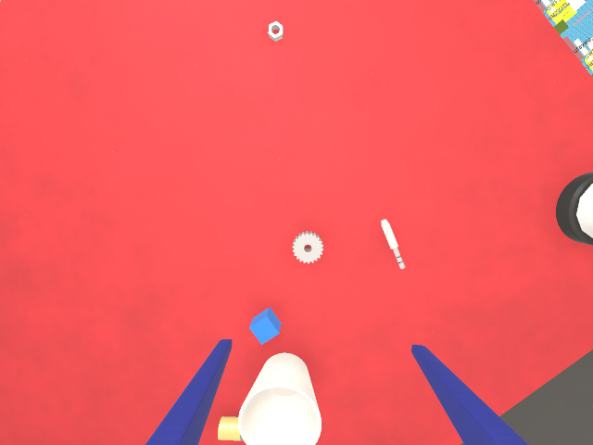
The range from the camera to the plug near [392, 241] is 34.2 centimetres.
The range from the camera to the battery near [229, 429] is 36.5 centimetres.
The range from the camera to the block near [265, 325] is 34.2 centimetres.
